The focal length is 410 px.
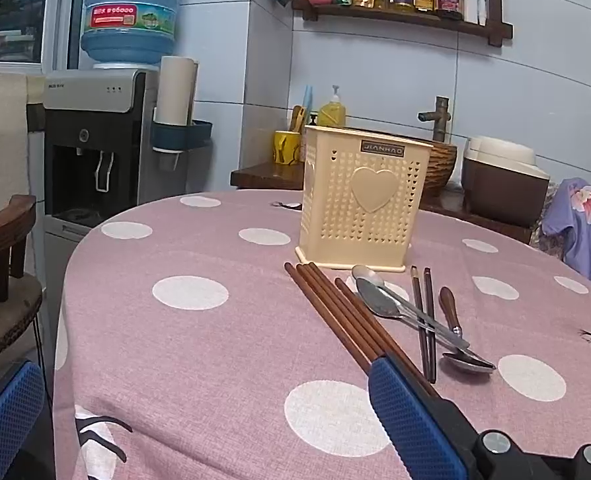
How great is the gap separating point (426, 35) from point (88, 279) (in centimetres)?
133.1

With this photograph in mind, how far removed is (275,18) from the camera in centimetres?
117.0

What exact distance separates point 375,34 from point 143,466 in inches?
56.08

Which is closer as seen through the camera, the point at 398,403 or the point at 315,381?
the point at 398,403

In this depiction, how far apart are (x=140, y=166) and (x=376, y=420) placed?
2.800ft

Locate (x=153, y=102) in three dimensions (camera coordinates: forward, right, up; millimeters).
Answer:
(893, -329, 335)

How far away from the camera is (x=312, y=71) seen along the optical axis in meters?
1.370

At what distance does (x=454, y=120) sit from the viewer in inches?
50.78

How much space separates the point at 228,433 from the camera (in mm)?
203

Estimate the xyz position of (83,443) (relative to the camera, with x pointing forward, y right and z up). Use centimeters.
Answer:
(20.1, -12.3, -12.7)

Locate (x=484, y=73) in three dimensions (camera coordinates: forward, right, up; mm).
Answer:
(1213, 682, 556)

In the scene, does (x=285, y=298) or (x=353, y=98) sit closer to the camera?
(x=285, y=298)

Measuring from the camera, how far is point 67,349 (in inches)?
10.29

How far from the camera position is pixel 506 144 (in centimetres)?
83.6

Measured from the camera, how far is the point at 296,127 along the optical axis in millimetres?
1371

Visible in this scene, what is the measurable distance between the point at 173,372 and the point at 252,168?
933 mm

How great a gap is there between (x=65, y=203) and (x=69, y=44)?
49.8cm

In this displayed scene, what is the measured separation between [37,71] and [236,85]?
1.892ft

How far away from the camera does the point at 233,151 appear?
1108 millimetres

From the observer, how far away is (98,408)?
21.3 cm

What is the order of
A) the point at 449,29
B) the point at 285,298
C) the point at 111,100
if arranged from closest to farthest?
the point at 285,298 < the point at 111,100 < the point at 449,29

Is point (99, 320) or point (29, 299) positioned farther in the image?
point (29, 299)

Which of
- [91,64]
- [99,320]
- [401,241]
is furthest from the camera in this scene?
[91,64]
